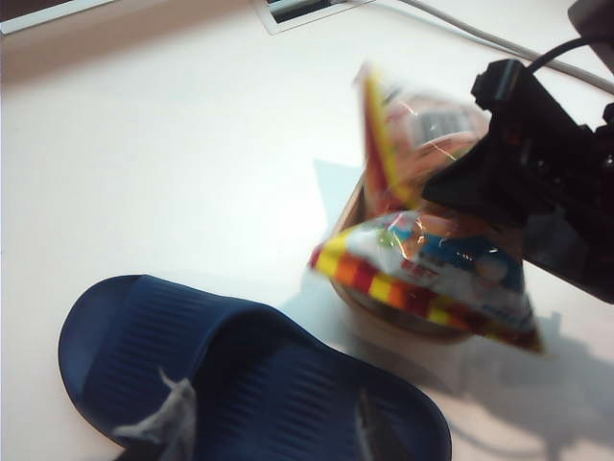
Measure how far the spot at <327, 358> and the blue slipper seen at <241, 376> are from each other. Answer in centimetres. Tell me briefly.
~6.0 cm
Work out whether the blue slipper seen at <241, 376> or the spot at <320, 67> is the more distant one. Tell me briefly.
The spot at <320, 67>.
Tell me the distance between the camera and the spot at <35, 414>. Answer in centimetres. Answer in a sentence.
I'd estimate 31.5 cm.
Report the depth value at the spot at <385, 74>. Answer in centimetres. Tell me briefly.
Looks like 45.8 cm.
